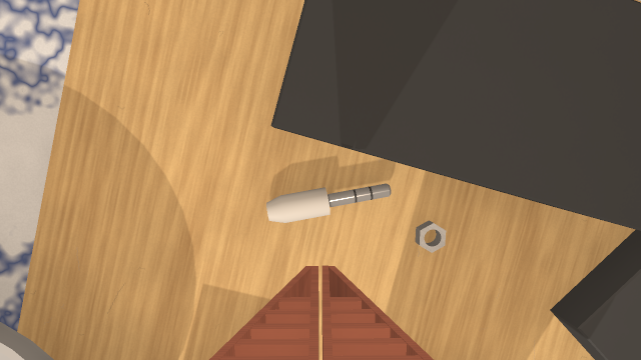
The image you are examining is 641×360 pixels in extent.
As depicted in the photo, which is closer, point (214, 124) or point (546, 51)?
point (546, 51)

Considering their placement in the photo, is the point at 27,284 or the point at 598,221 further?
the point at 598,221

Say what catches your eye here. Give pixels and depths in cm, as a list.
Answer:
- box (480, 93): 13.4 cm
- nut (438, 239): 20.8 cm
- plug (318, 202): 19.1 cm

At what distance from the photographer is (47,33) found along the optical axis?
0.187 metres

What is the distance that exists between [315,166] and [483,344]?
0.128 m

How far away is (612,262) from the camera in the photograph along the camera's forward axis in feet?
0.705

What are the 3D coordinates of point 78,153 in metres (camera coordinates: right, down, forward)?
(-0.109, -0.012, 0.191)

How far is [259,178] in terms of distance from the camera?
200 millimetres

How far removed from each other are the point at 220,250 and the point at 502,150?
132mm

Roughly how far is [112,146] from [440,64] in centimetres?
14.6

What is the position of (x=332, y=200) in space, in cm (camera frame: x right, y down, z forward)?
(0.5, 0.9, 19.5)

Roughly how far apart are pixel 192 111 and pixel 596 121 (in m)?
0.159

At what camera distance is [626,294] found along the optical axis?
7.87 inches

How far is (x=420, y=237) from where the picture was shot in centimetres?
20.4

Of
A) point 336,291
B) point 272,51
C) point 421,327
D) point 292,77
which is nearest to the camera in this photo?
point 336,291

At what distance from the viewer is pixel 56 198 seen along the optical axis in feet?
0.632

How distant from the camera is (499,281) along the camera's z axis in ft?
0.713

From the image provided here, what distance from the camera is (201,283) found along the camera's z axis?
0.667ft
